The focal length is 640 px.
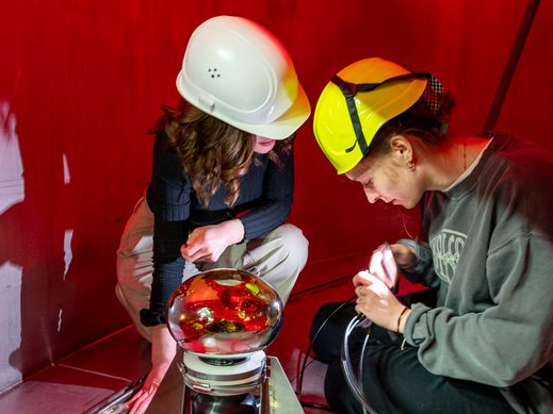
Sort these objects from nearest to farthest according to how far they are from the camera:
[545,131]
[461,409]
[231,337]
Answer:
[231,337] < [461,409] < [545,131]

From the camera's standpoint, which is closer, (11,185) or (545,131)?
(11,185)

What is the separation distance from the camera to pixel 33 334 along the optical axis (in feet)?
7.14

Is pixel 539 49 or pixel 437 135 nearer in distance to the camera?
pixel 437 135

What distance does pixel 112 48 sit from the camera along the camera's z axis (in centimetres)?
238

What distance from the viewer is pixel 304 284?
344cm

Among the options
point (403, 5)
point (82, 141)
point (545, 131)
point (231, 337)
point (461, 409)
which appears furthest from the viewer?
point (545, 131)

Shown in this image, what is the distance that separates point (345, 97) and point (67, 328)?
144 cm

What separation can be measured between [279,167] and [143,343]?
90 cm

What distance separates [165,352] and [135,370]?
13.0 inches

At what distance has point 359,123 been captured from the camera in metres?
1.52

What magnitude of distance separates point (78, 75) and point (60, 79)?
0.10m

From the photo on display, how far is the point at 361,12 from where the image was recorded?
3828 millimetres

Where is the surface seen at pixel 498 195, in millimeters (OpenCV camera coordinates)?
(533, -29, 1549)

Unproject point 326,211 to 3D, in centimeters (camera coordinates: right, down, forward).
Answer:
(30, 3, 391)

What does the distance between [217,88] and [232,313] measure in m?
0.65

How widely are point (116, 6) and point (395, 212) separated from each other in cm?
247

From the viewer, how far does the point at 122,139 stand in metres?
2.52

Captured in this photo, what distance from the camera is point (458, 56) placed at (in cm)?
428

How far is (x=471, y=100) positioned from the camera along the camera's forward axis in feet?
14.3

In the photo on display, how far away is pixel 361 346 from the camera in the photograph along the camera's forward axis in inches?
80.5

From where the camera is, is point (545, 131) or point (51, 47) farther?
point (545, 131)

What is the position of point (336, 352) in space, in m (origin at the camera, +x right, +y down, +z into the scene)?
(0.21, 0.53, 2.32)
